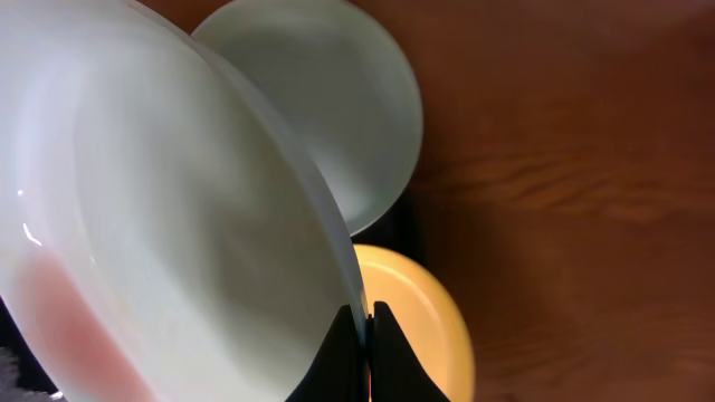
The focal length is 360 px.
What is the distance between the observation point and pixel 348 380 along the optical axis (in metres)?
0.06

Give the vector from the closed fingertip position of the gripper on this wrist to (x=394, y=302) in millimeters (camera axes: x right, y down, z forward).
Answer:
(33, 49, 201)

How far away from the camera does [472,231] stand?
0.36 meters

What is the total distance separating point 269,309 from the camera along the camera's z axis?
10.7 centimetres

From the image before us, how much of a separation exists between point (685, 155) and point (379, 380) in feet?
2.10

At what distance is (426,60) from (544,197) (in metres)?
0.20

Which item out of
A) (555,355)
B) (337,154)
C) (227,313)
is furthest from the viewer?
(555,355)

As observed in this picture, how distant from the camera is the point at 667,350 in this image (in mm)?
434

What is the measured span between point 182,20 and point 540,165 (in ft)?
1.24

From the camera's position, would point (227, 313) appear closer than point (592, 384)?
Yes

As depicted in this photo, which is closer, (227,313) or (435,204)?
(227,313)

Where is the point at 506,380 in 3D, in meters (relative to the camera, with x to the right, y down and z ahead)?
(0.149, 0.176, 0.351)

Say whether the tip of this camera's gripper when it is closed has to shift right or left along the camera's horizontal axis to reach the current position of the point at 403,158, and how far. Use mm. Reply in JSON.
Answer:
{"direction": "right", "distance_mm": 44}

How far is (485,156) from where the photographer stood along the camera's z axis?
0.38m

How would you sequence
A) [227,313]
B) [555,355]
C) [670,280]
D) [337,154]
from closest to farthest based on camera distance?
[227,313]
[337,154]
[555,355]
[670,280]

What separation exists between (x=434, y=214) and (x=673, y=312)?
1.180ft

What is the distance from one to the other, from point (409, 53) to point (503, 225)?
7.84 inches

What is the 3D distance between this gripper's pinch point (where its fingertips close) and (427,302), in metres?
0.22

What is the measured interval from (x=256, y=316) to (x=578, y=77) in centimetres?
49.1

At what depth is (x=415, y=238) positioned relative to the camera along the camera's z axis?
13.21 inches

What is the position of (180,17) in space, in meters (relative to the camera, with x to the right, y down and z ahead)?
(-0.139, -0.145, 0.287)

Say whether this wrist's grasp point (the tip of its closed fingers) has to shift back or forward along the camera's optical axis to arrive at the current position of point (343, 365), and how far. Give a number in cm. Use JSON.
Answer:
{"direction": "back", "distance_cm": 3.1}

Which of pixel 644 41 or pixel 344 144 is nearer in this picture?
pixel 344 144

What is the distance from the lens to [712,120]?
53.1 centimetres

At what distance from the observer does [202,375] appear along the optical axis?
118 millimetres

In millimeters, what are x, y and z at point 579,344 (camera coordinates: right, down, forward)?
(244, 157, 389)

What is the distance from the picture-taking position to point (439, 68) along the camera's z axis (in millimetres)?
370
